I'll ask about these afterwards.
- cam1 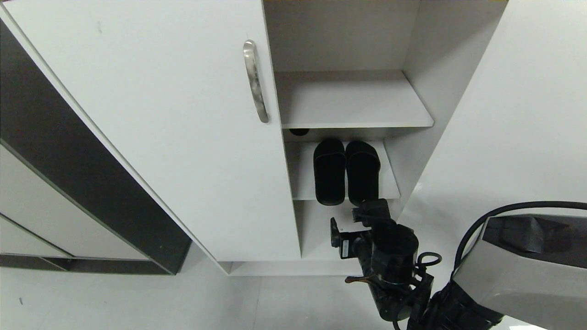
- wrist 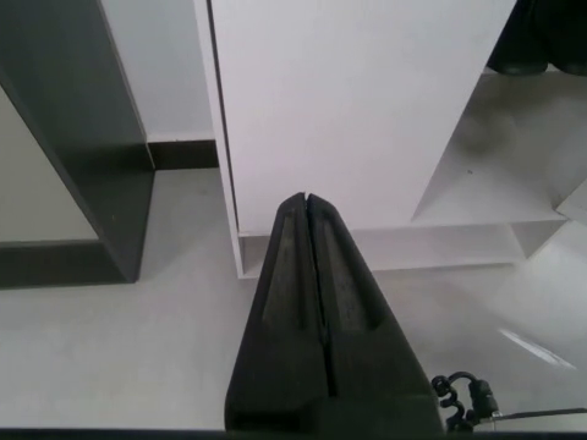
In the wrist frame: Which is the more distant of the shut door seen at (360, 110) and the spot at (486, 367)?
the spot at (486, 367)
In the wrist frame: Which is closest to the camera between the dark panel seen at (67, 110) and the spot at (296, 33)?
the spot at (296, 33)
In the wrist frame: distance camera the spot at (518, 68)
around 43.1 centimetres
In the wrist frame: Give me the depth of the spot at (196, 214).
around 74.1 centimetres
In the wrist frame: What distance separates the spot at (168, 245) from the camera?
around 69.8 centimetres
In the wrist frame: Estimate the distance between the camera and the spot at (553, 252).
around 72.0 centimetres
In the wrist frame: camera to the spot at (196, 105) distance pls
around 69.3 centimetres
